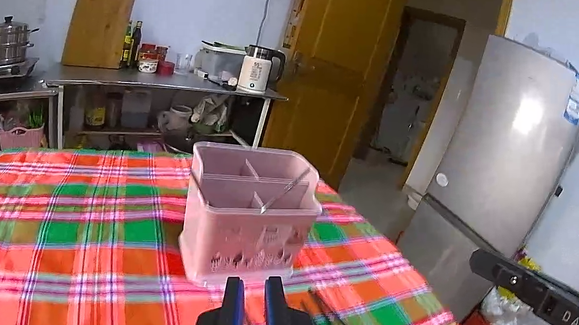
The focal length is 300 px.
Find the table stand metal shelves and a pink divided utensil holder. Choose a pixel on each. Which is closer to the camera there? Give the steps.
Table stand metal shelves: at (162, 85), depth ≈ 118.7 cm
Pink divided utensil holder: at (251, 227), depth ≈ 33.0 cm
Depths: 33.0 < 118.7
Closer: pink divided utensil holder
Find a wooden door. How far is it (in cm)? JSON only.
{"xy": [339, 50], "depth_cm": 162.4}
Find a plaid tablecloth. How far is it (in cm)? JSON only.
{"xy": [63, 257], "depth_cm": 31.2}
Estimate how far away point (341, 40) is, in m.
1.583
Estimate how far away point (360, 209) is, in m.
2.349
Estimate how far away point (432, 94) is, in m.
3.395
